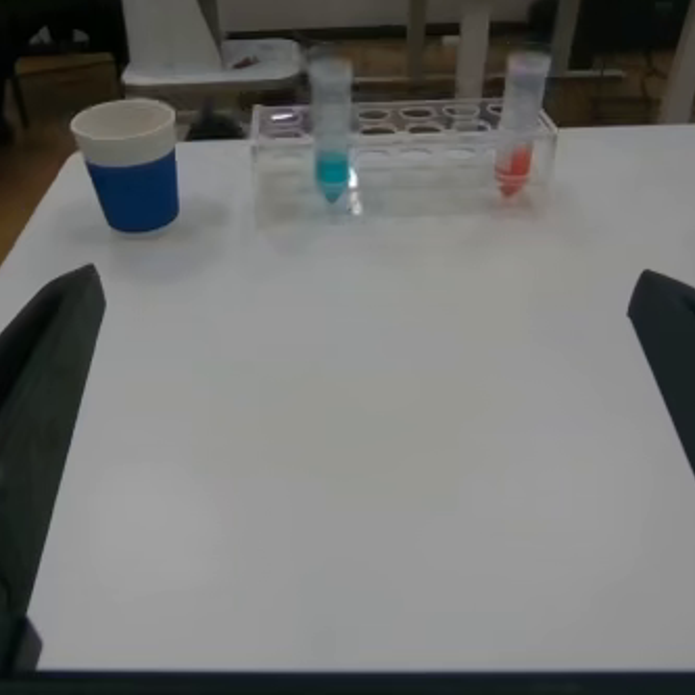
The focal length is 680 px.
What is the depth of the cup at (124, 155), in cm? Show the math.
True span ≈ 10.3 cm
Endpoints: (122, 101), (128, 232)
Apparent span = sqrt((128 - 122)^2 + (232 - 101)^2) = 131 px
Depth = focal length * true span / apparent span = 680 * 10.3 / 131 = 53.5 cm
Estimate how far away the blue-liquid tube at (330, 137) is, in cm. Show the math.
True span ≈ 10.8 cm
Endpoints: (330, 57), (330, 201)
Apparent span = 201 - 57 = 144 px
Depth = focal length * true span / apparent span = 680 * 10.8 / 144 = 51.0 cm
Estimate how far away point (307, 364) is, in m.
0.42
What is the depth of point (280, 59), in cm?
221.7
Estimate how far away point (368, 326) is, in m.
0.45
